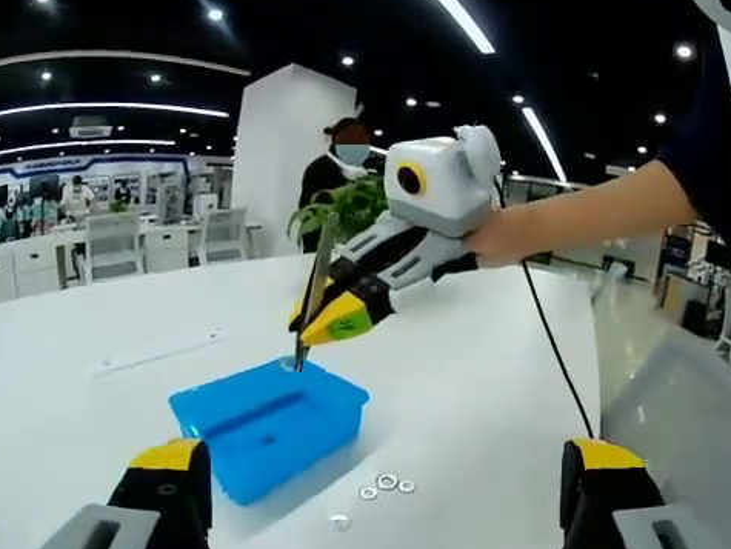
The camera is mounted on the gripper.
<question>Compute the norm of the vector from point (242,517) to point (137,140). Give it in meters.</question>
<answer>about 6.302 m</answer>
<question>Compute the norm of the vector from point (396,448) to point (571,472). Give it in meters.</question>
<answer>about 0.251 m</answer>
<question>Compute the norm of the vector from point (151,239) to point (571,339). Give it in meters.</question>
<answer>about 2.727 m</answer>
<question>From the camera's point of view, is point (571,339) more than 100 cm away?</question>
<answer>nope</answer>
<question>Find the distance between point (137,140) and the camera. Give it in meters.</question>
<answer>about 4.351 m</answer>
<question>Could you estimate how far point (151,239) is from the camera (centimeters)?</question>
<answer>about 219.1 cm</answer>
